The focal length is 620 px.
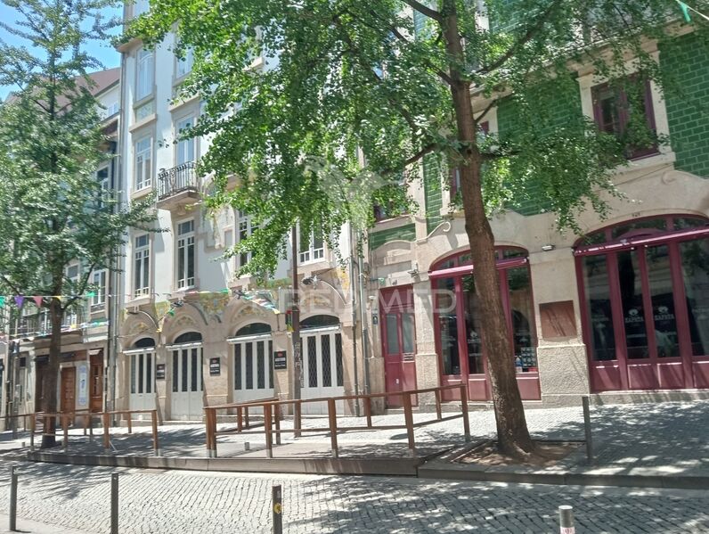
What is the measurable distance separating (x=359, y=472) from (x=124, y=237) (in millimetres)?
17872

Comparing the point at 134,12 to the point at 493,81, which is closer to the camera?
the point at 493,81

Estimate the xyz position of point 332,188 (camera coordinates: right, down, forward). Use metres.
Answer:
(-0.39, -1.39, 11.03)

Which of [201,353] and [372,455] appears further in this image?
[201,353]

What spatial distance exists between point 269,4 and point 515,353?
946 centimetres

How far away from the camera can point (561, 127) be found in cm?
1072

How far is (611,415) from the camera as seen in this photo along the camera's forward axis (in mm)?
11555

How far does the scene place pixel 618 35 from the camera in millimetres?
10352

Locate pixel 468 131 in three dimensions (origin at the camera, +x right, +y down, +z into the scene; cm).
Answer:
(185, -219, 1006)

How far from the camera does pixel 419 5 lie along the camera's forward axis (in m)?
10.5

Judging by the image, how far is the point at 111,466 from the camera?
13.0 metres

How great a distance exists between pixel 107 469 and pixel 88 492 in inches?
93.5

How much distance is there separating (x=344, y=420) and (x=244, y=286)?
5890 mm

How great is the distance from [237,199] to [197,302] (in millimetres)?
9559

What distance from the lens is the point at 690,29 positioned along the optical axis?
12.4m

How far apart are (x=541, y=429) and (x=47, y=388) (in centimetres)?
1300

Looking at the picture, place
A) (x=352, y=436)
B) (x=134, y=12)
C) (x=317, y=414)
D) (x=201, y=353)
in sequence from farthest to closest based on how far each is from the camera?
(x=134, y=12), (x=201, y=353), (x=317, y=414), (x=352, y=436)

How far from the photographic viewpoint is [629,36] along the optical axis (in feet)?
33.4

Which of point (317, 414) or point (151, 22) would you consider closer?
point (151, 22)

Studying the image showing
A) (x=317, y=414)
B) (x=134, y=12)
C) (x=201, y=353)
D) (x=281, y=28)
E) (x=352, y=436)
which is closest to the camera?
(x=281, y=28)

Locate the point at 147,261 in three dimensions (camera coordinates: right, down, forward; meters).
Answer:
(-7.77, -0.20, 23.38)

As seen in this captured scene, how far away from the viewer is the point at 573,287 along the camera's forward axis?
534 inches

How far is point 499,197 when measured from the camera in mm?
12430
